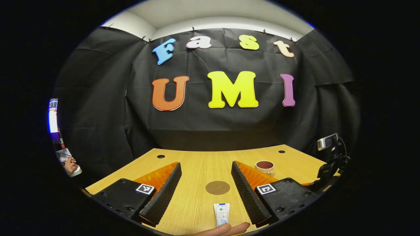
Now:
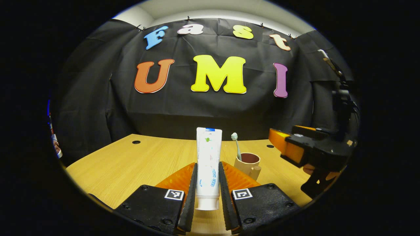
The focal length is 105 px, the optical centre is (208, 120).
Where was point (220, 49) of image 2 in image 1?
[231, 64]
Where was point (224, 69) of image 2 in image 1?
[237, 85]
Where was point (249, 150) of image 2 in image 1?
[264, 157]
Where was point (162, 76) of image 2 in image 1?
[180, 94]
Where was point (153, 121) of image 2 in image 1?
[175, 136]
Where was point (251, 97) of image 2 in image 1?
[263, 110]
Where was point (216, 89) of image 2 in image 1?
[231, 105]
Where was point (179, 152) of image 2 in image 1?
[204, 164]
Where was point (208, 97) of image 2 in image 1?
[225, 113]
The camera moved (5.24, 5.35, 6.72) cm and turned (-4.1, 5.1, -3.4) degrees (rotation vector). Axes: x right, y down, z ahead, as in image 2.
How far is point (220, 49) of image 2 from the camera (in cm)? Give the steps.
Same point in image 1: (231, 64)
Lens distortion: too large to triangulate
Estimated depth ≈ 55.6 cm
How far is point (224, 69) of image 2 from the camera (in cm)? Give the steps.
Same point in image 1: (237, 85)
Lens distortion: too large to triangulate
Estimated depth ≈ 57.5 cm
